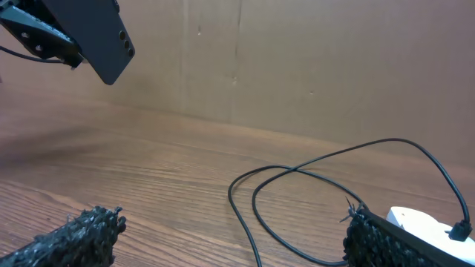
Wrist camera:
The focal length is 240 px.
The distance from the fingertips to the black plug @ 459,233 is 0.311 m.
